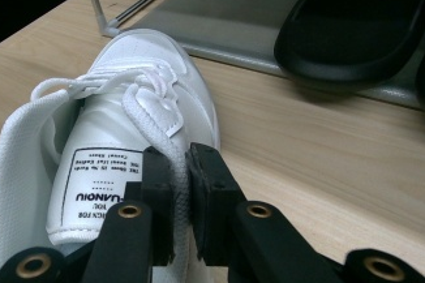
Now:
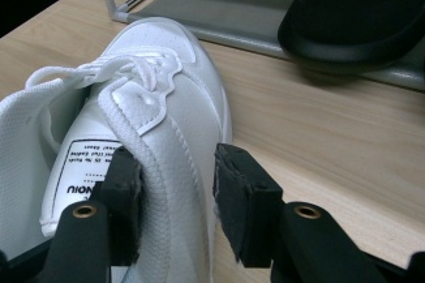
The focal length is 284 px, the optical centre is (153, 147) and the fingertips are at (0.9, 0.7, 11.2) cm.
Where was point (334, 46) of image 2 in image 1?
[332, 66]
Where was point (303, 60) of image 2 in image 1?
[301, 79]
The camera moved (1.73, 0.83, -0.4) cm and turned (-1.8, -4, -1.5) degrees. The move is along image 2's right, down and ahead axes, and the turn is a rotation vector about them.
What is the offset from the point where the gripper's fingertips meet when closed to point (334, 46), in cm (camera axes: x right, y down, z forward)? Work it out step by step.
In image 1: (332, 66)
Lens distortion: small
With the camera's turn undone = (332, 66) rotated by (1.8, 4, 1.5) degrees = (365, 57)
Shift in x = 365 - 334 = 31 px
Pixels from centre = 365 - 153 = 212 px
Depth = (focal length * move right - pixels from centre * move ahead) / shift = (284 * 1.73 - 212 * (-0.4)) / 31 = (491.32 - (-84.8)) / 31 = 576.12 / 31 = 18.6 cm
Right of the camera ≈ 12.0 cm
Down from the camera ≈ -6.7 cm
Offset = (right, down, depth) - fingertips = (12.0, -6.7, 18.6) - (0.9, 0.7, 11.2) = (11.1, -7.4, 7.4) cm
Between the fingers? no
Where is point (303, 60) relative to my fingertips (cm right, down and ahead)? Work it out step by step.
In image 1: (301, 79)
Lens distortion: small
With the camera's turn undone = (301, 79) rotated by (1.8, 4, 1.5) degrees = (331, 71)
Shift in x = 331 - 303 = 28 px
Pixels from centre = 331 - 153 = 178 px
Depth = (focal length * move right - pixels from centre * move ahead) / shift = (284 * 1.73 - 178 * (-0.4)) / 28 = (491.32 - (-71.2)) / 28 = 562.52 / 28 = 20.1 cm
Right of the camera = (x - centre x) * depth / focal length = (303 - 153) * 20.1 / 284 = 10.6 cm
Down from the camera = (y - centre y) * depth / focal length = (60 - 147) * 20.1 / 284 = -6.2 cm
Offset = (right, down, depth) - fingertips = (10.6, -6.2, 20.1) - (0.9, 0.7, 11.2) = (9.7, -6.9, 8.9) cm
Between the fingers? no
